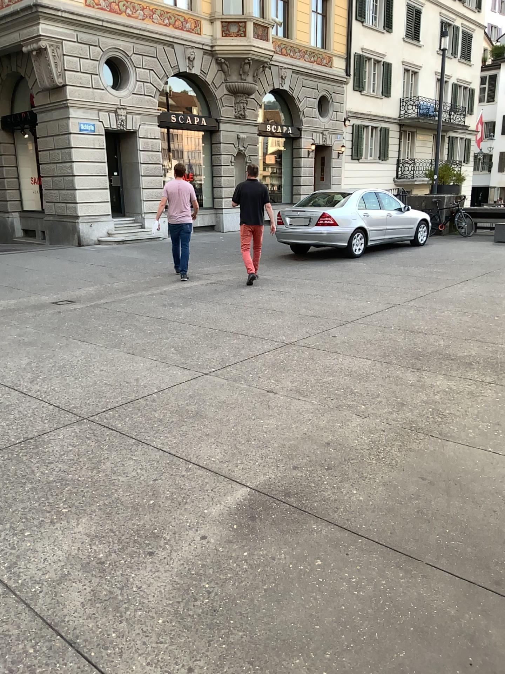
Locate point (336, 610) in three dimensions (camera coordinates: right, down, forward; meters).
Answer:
(0.29, 0.97, 1.97)

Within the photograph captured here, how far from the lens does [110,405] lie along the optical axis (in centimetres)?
390

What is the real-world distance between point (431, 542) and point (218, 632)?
3.18 feet

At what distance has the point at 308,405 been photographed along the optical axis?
3832 mm

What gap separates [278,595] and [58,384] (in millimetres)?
2847

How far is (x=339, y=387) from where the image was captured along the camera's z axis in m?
4.17

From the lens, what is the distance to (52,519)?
2.56 meters

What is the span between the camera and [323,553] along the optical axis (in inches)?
89.7

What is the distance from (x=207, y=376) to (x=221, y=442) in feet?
3.98

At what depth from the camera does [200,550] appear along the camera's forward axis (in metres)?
2.32

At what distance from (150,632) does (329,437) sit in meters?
1.69

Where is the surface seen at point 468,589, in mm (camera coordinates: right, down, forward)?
(786, 932, 2053)

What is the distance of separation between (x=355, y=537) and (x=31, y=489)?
1.60 meters

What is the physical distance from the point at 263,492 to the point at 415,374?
6.88 ft

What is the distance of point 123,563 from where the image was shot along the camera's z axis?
2246 mm

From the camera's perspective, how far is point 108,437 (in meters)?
3.40

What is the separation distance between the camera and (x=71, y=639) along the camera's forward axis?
1.87 metres

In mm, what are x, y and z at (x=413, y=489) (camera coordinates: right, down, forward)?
(774, 751, 2723)
